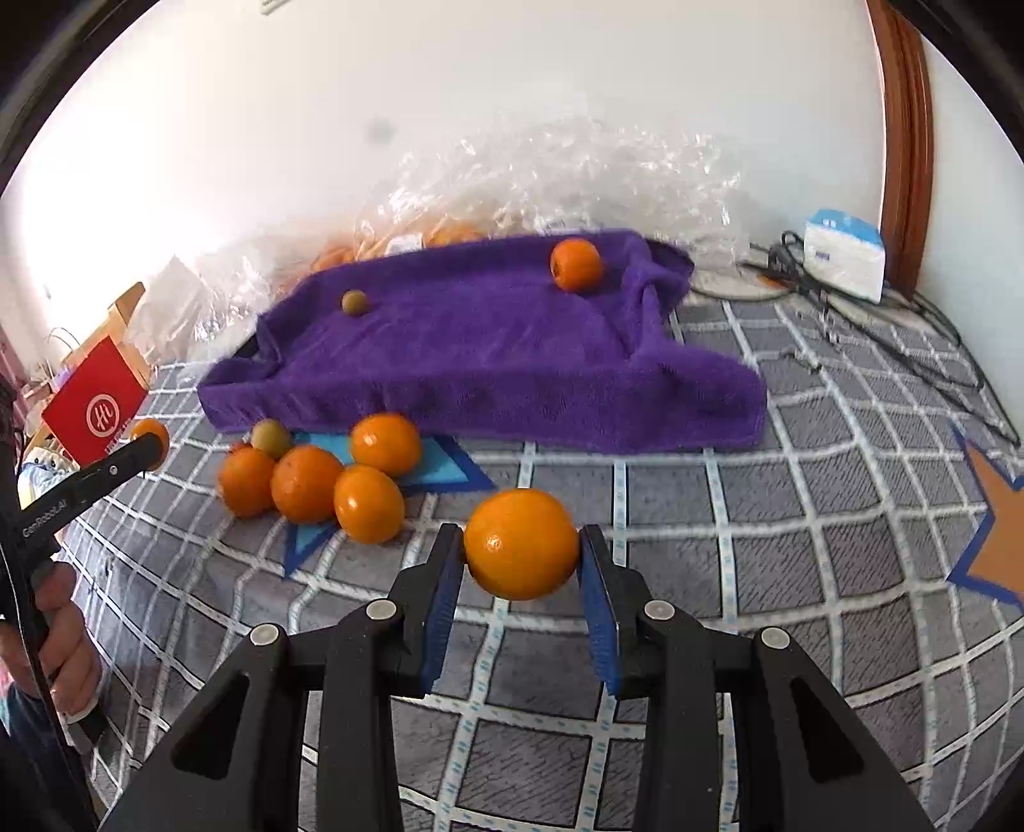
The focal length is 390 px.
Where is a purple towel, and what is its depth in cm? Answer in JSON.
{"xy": [467, 342], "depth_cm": 25.9}
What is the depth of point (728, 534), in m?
0.137
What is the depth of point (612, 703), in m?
0.103
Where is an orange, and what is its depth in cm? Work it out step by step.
Pixel: (520, 541)
Endpoints: (467, 562), (573, 526)
Size in pixels = √((573 − 467)² + (562 − 526)²) = 112 px
True size ≈ 3.1 cm
Depth = focal length × true size / size in pixels = 390 × 3.1 / 112 = 10.8 cm
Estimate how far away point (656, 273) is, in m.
0.219
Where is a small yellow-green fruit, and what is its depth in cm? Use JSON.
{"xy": [272, 437], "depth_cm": 20.4}
